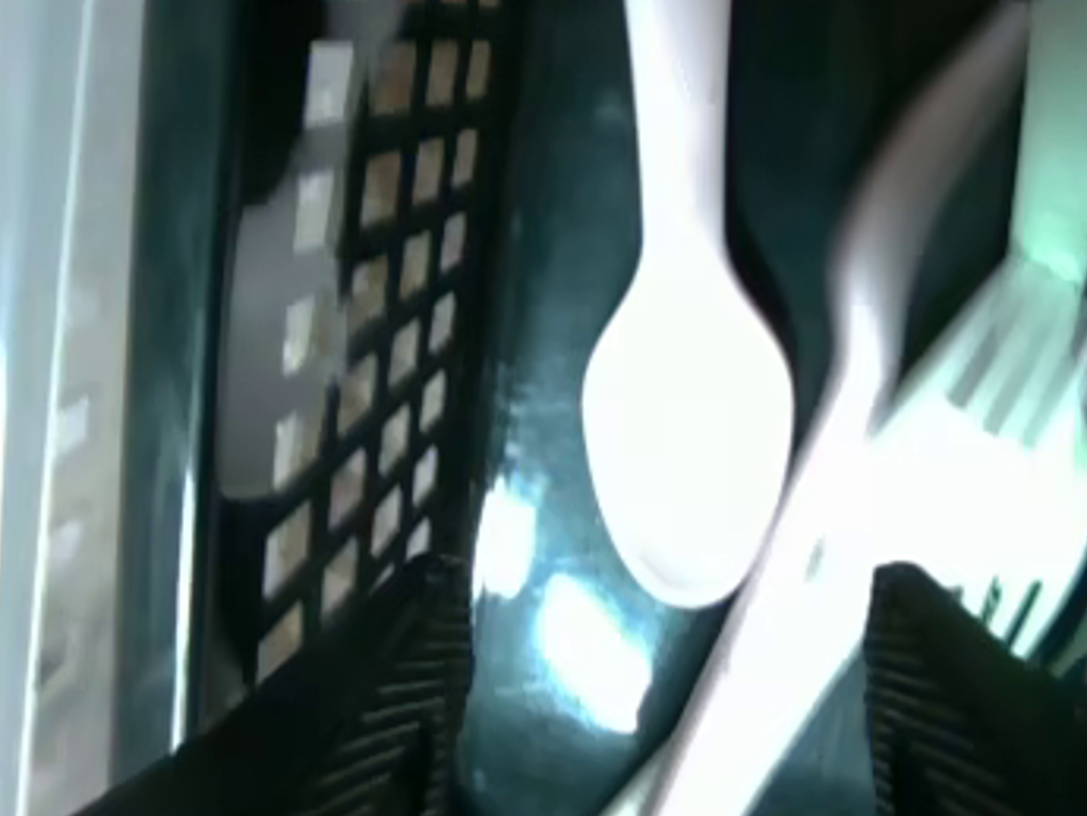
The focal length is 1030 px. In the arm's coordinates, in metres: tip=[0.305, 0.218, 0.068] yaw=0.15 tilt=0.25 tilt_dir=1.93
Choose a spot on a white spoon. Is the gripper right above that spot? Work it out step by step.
White spoon: pixel (688, 404)
Spot straight below the gripper: (687, 396)
Error right in the picture ≈ 0.001 m
Error up in the picture ≈ -0.002 m
Picture right, in the arm's axes = (cos(yaw), sin(yaw)) = (cos(0.15), sin(0.15)) = (0.989, 0.149)
Picture up, in the arm's axes = (-sin(yaw), cos(yaw)) = (-0.149, 0.989)
Move = error right × picture right + error up × picture up = 0.001 × (0.989, 0.149) + (-0.002) × (-0.149, 0.989) = (0.001, -0.002) m
Target = tip + move = (0.305, 0.218) + (0.001, -0.002) = (0.306, 0.216) m
Distance to move = √(0.001² + (-0.002)²) = 0.002 m
Lined up (within 0.02 m)? 0.002 < 0.02, so yes
